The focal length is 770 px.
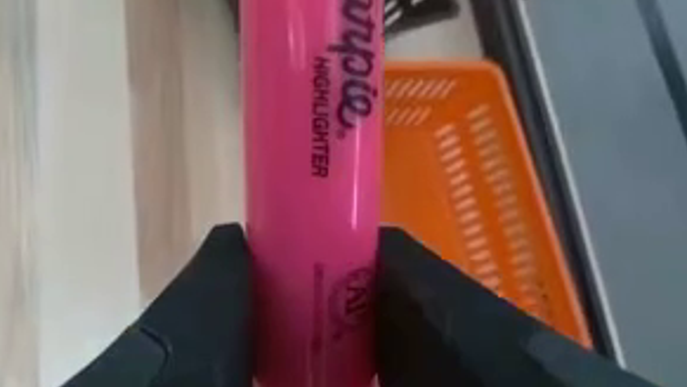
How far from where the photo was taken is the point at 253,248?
9.6cm

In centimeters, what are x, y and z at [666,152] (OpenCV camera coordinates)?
(75.5, -10.3, 193.2)

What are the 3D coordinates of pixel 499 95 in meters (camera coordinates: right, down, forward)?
(0.077, -0.050, 0.400)

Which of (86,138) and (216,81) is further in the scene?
(216,81)

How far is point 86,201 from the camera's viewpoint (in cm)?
33.3

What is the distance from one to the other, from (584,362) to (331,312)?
32mm

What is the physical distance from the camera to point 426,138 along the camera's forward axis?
1.421ft

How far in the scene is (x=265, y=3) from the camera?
3.44 inches

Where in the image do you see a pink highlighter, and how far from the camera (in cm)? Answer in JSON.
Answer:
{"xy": [310, 1], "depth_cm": 8.6}

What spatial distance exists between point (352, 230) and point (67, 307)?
0.838ft

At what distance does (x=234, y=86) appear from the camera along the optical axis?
1.278 feet

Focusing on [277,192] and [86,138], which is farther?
[86,138]

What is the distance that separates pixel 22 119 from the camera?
1.080 feet

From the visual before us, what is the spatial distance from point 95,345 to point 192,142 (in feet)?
0.35

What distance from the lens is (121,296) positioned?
0.33 metres

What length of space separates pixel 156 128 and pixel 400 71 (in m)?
0.12

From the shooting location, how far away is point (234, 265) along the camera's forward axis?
9.3 centimetres
